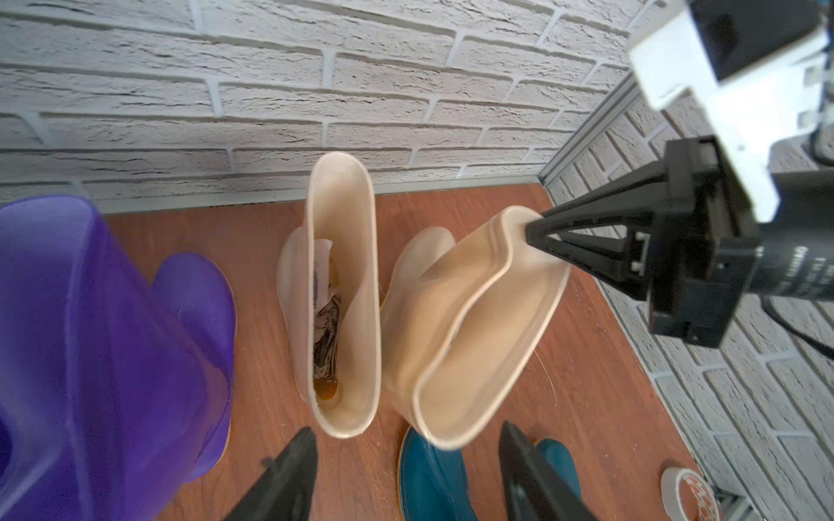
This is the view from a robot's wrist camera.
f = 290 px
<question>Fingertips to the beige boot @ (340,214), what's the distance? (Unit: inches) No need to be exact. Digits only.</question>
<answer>7</answer>
